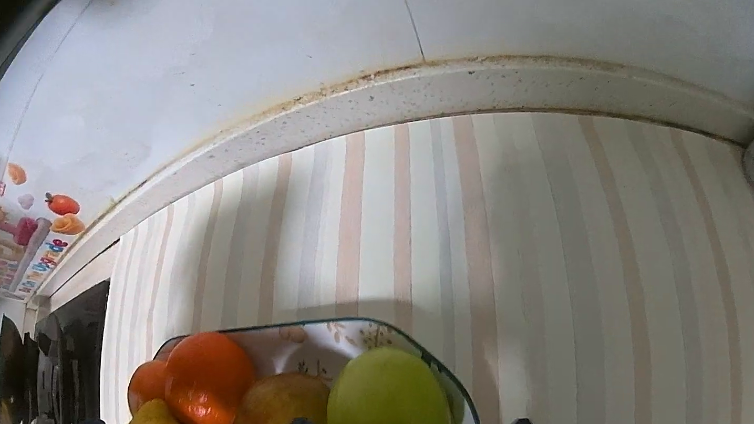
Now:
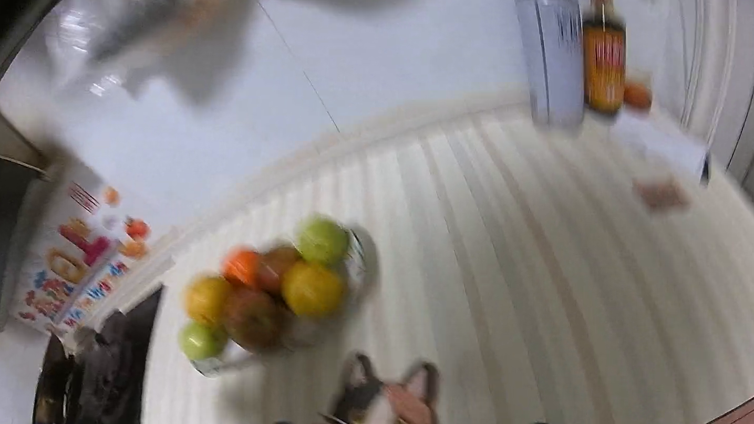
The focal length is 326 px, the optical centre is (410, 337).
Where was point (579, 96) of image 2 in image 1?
out of view
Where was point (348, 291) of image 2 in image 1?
out of view
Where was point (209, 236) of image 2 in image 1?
[161, 215]
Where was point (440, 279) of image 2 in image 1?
out of view
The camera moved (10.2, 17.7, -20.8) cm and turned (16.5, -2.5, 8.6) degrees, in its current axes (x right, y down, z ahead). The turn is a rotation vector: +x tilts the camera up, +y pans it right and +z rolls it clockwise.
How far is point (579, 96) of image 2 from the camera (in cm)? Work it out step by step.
In image 1: out of view, so can't triangulate
Depth by eye ~ 29.7 cm
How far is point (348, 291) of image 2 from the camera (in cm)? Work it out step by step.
In image 1: out of view, so can't triangulate
Depth by eye ~ 32.7 cm
